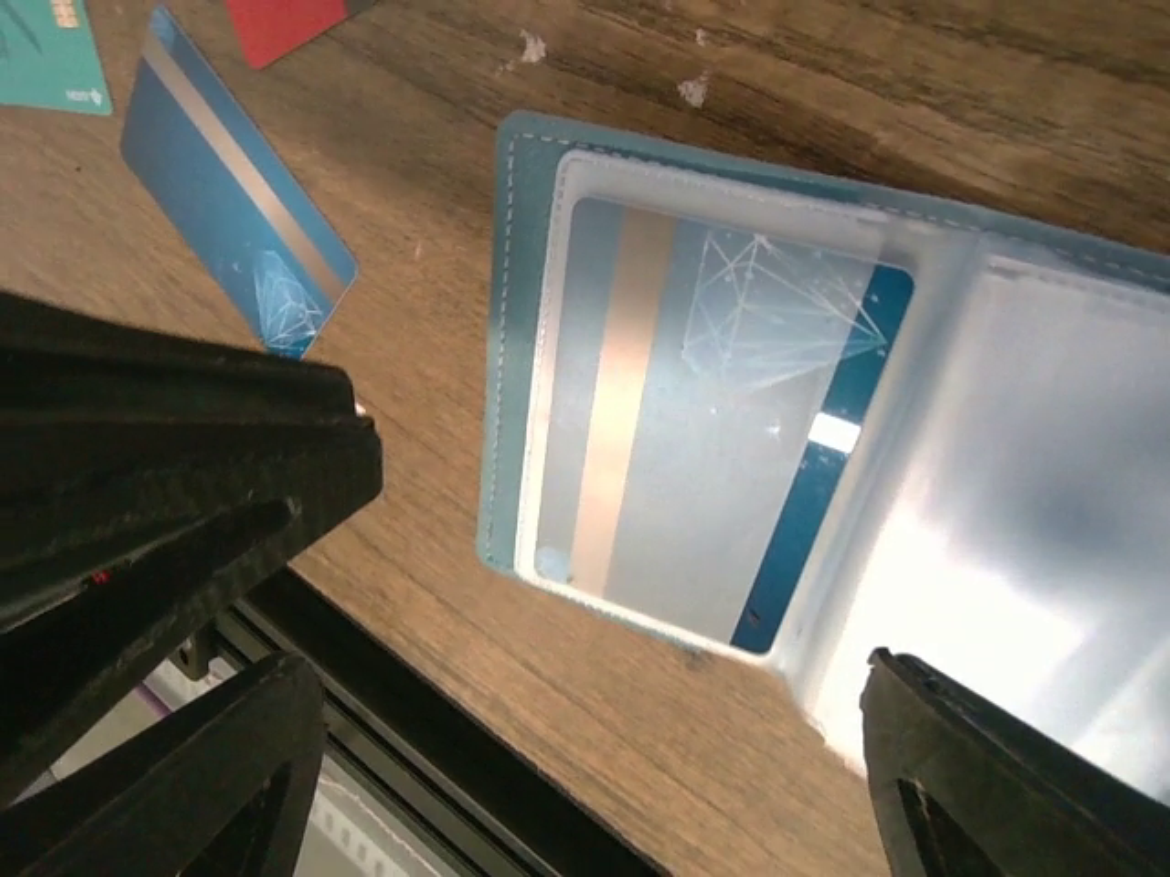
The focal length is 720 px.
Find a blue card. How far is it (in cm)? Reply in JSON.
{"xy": [192, 147], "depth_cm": 19.4}
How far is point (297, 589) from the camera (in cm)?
27.9
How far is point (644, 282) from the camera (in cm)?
11.9
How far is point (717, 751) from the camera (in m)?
0.182
